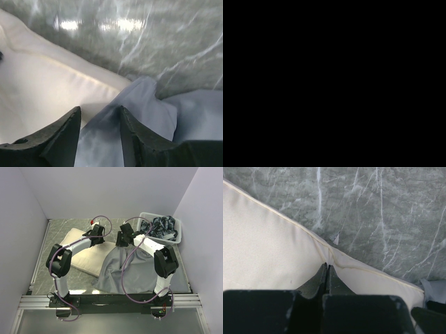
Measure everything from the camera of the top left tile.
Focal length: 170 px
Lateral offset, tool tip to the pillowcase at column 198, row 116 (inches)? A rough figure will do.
That's 4 in to the right.

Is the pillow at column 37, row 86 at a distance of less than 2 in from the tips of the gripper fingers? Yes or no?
No.

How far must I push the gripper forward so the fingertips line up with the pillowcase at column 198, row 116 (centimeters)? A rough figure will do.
1 cm from the fingertips.

